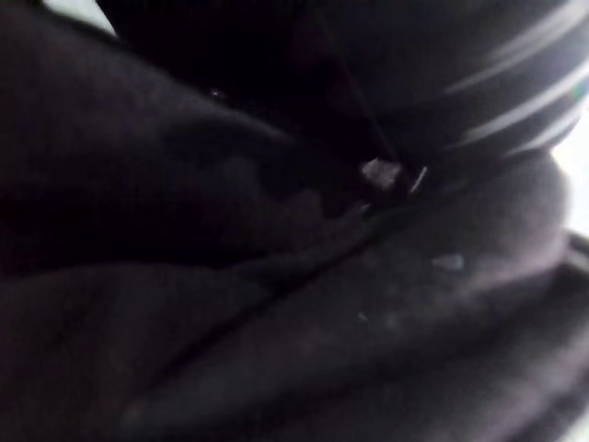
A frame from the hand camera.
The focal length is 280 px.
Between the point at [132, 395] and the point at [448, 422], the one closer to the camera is the point at [448, 422].
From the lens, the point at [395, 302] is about 5 centimetres away.
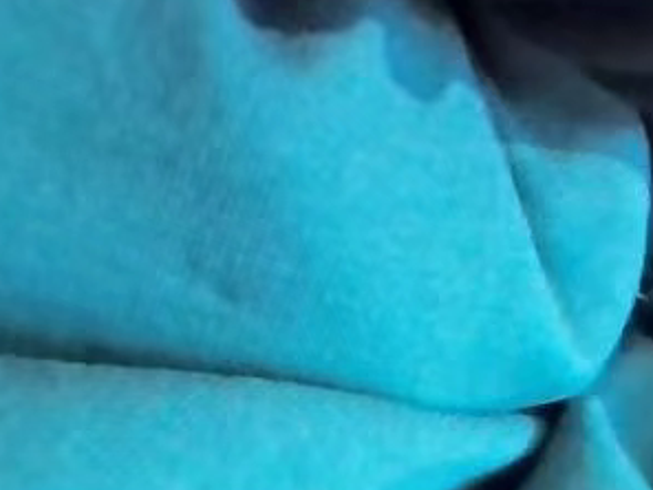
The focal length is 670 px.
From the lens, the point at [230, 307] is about 6 centimetres away.
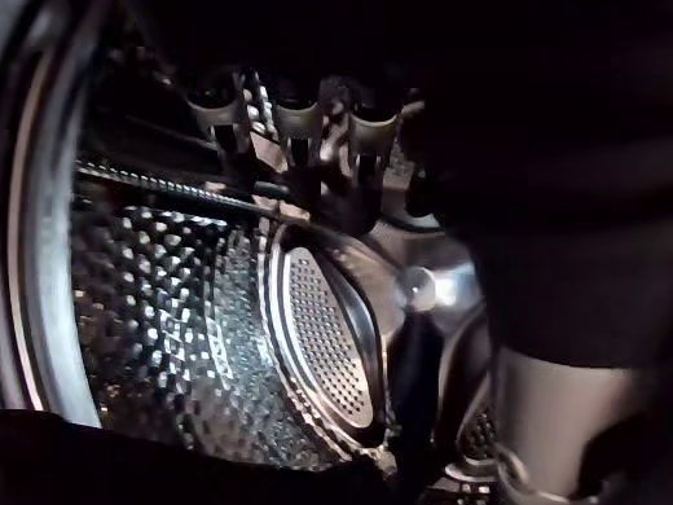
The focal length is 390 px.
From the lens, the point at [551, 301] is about 9 centimetres away.
